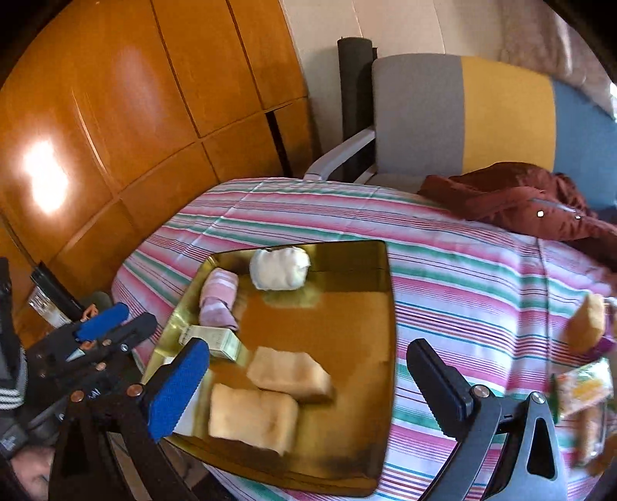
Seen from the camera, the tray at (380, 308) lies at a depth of 0.276m.
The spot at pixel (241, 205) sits 0.571m from the camera.
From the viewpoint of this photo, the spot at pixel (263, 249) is 0.328m away.
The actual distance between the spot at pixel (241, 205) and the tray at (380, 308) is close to 0.442m.
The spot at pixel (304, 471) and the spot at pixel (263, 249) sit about 0.279m from each other.
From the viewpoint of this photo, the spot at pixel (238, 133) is 0.888m away.
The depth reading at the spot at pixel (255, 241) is 0.441m.
